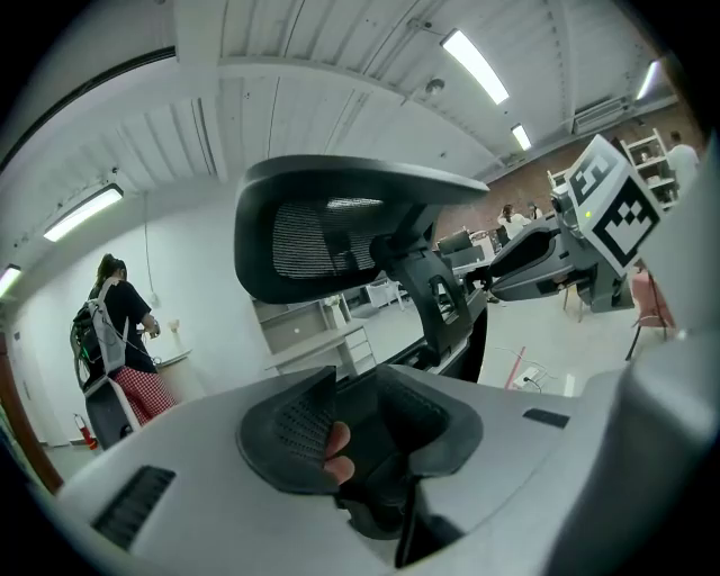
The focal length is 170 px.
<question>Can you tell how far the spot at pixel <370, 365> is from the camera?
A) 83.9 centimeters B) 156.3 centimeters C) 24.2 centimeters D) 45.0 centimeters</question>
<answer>B</answer>
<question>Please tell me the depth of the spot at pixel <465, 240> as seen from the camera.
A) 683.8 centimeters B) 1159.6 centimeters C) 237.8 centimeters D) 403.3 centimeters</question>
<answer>C</answer>
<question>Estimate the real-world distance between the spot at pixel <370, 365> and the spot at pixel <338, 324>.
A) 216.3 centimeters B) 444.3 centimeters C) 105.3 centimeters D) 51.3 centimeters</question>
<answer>D</answer>
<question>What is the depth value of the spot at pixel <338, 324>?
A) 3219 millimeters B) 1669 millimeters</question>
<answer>B</answer>
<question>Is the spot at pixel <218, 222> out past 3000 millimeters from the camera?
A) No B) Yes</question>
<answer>A</answer>
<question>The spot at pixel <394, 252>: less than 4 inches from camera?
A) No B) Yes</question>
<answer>A</answer>
